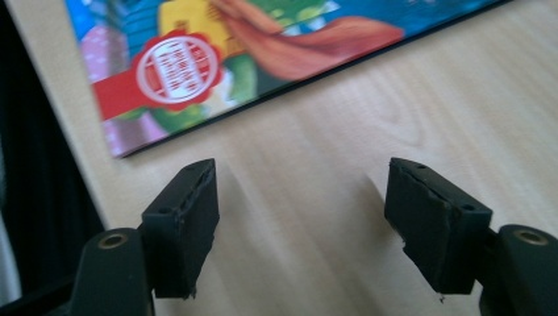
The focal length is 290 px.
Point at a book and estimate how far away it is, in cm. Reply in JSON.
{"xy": [188, 59], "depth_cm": 12.6}
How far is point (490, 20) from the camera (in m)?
0.133
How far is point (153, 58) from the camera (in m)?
0.126
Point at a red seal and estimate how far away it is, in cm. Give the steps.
Pixel: (171, 78)
Edges: (99, 99), (218, 55)
Span in the image = sqrt((218 - 99)**2 + (99 - 55)**2) = 127 px
True span ~ 5.4 cm
Distance = focal length * true span / span in the image = 290 * 5.4 / 127 = 12.3 cm
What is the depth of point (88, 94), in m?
0.123
